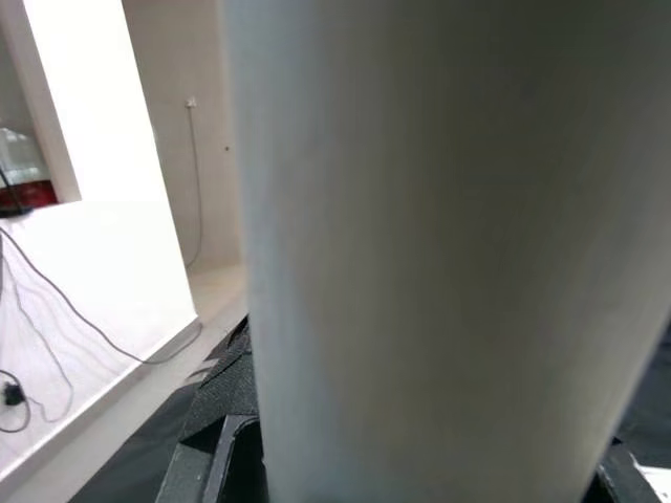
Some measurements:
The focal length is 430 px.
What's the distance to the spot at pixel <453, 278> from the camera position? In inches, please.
around 1.7 in
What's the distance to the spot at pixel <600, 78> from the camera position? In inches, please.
around 1.4 in
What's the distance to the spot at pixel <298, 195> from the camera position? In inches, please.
around 1.7 in
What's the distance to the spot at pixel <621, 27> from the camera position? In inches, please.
around 1.3 in
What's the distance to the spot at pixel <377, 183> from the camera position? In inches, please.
around 1.6 in
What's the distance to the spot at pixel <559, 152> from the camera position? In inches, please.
around 1.5 in
